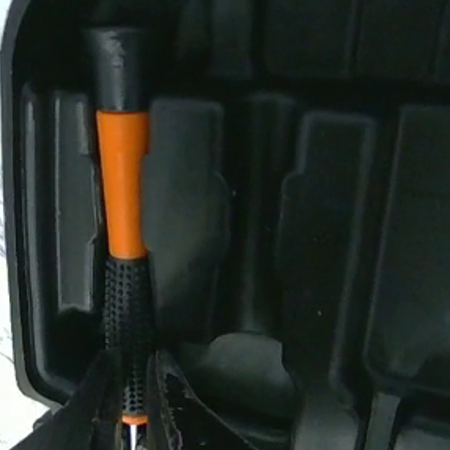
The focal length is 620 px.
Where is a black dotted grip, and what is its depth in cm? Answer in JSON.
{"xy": [129, 332], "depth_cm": 13.9}
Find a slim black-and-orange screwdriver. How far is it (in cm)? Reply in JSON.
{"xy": [115, 46], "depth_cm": 11.3}
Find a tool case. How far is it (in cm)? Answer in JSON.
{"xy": [375, 81], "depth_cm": 10.1}
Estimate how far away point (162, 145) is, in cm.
12.1
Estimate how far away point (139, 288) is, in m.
0.135
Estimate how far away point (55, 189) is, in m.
0.134
